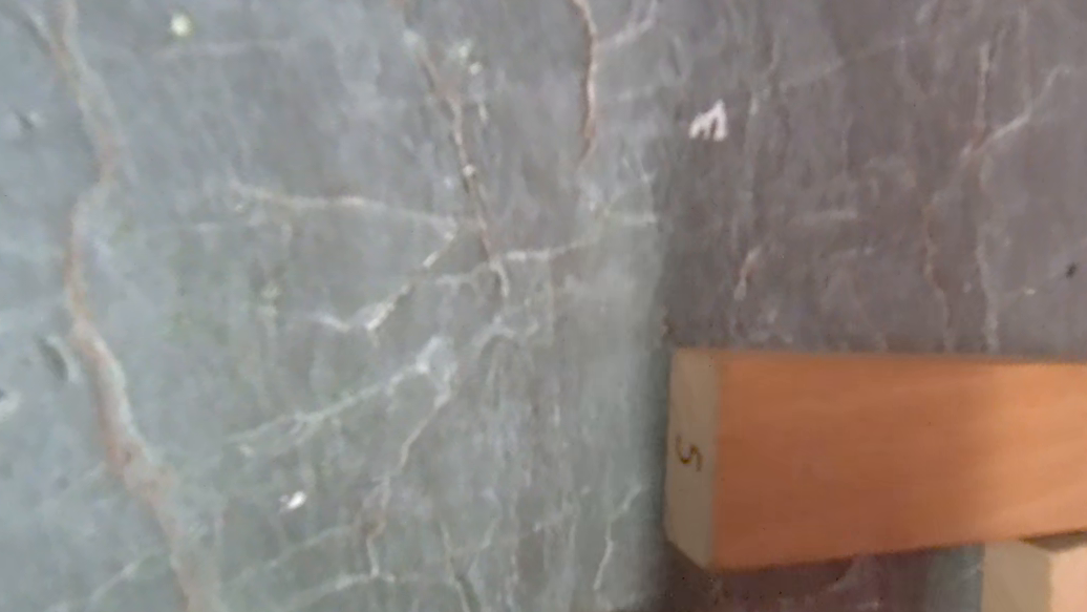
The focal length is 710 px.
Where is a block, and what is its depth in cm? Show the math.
Position in the image: (850, 455)
Edges: (902, 550), (907, 355)
Size in the image = sqrt((907 - 902)**2 + (550 - 355)**2) = 195 px
Physical size ~ 2.5 cm
Depth = focal length * physical size / size in the image = 710 * 2.5 / 195 = 9.1 cm
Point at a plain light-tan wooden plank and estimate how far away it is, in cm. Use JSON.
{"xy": [1067, 590], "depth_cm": 11.4}
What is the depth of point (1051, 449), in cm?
10.7
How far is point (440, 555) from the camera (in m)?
0.089
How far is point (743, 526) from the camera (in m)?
0.088
